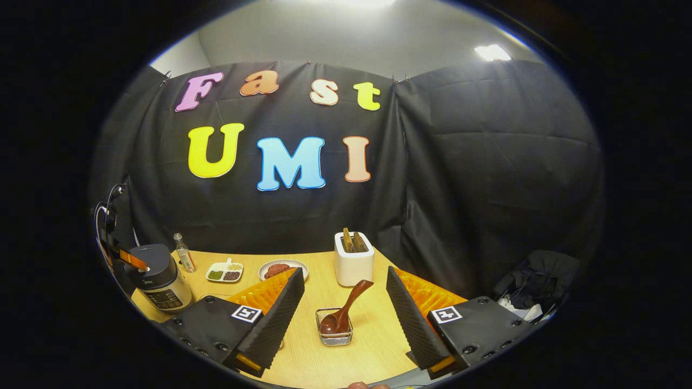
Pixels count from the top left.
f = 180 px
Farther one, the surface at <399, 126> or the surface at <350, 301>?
the surface at <399, 126>

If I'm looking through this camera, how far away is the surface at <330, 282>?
~582 mm

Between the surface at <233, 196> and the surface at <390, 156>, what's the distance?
~983 mm

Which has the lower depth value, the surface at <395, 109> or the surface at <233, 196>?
the surface at <233, 196>

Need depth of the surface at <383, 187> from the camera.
~1091 mm

